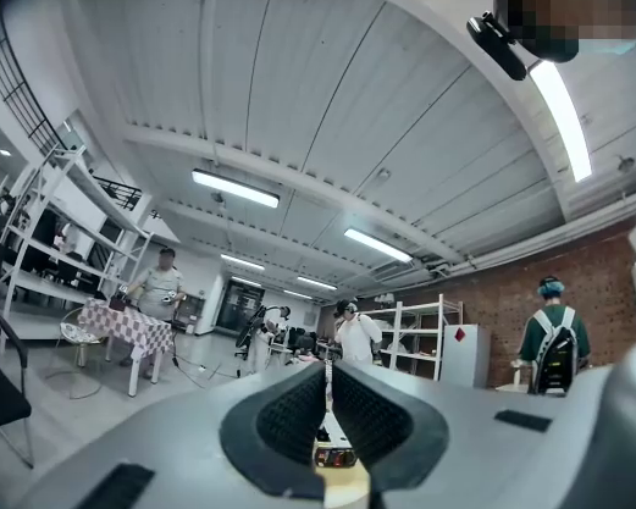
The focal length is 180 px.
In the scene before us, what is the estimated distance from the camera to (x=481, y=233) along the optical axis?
224.8 cm

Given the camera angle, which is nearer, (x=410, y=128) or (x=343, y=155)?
(x=410, y=128)

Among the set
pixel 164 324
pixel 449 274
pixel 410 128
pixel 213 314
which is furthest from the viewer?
pixel 213 314

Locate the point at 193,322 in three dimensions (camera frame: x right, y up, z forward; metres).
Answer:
(-3.659, -1.941, 4.596)

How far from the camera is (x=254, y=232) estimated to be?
3.795 m

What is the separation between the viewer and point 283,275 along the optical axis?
17.238 ft

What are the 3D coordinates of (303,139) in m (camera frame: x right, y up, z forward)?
(-0.161, 1.219, 1.795)

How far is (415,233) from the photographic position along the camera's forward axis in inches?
100.95

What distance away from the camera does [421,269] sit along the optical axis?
3.156 m

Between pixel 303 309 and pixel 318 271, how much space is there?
134.9 centimetres

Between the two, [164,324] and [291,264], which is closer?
[164,324]

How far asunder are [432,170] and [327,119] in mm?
1212

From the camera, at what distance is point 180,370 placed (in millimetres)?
2058

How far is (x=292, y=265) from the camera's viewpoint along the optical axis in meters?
5.254

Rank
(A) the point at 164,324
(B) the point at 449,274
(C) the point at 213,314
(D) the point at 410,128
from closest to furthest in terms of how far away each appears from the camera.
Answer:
1. (D) the point at 410,128
2. (A) the point at 164,324
3. (B) the point at 449,274
4. (C) the point at 213,314

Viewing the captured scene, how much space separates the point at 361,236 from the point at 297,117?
1650 millimetres

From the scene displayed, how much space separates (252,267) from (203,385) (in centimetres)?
343.4

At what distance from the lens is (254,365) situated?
111.62 inches

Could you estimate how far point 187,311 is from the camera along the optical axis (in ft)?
15.087

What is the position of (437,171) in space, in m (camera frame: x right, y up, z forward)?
(1.281, 0.923, 1.699)

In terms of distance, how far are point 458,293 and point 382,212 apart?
2051 mm

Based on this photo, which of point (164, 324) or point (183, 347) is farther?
point (183, 347)

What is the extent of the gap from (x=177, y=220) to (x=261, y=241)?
2.369 meters
